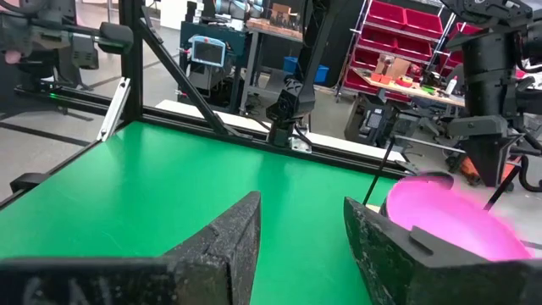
lateral and vertical fingertip move to the hot pink plate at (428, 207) - 0.232 m right; 0.171 m down
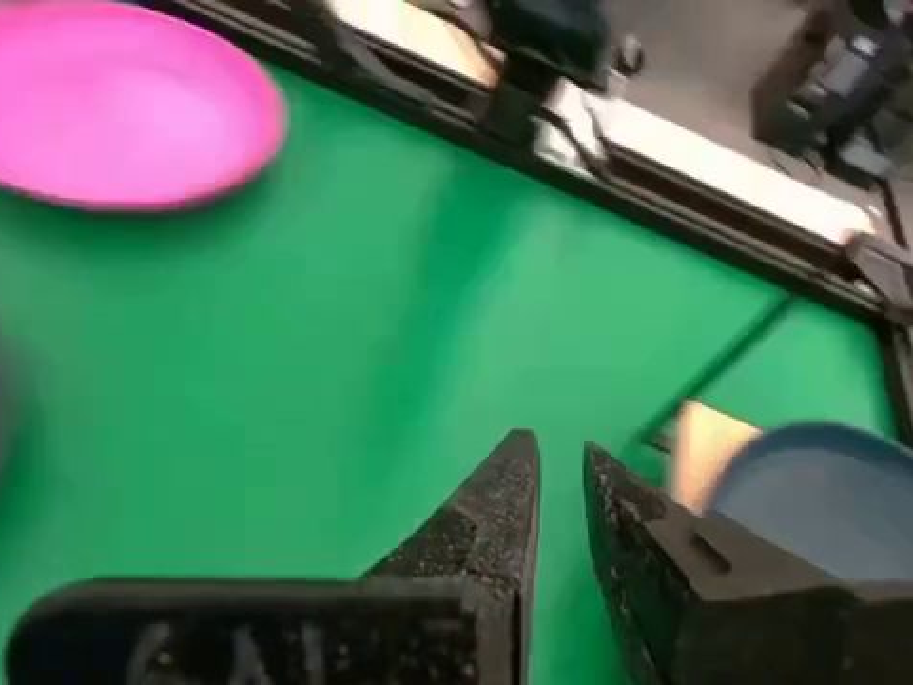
lateral and vertical fingertip move to the hot pink plate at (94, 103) - 0.266 m left; 0.064 m up
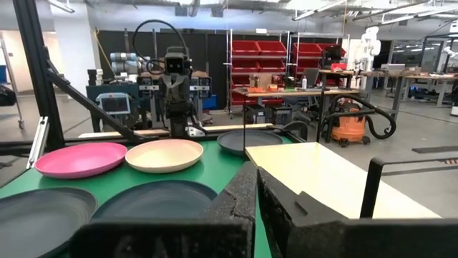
lateral and vertical fingertip move to the dark plate at (45, 213) - 0.305 m left; 0.197 m down
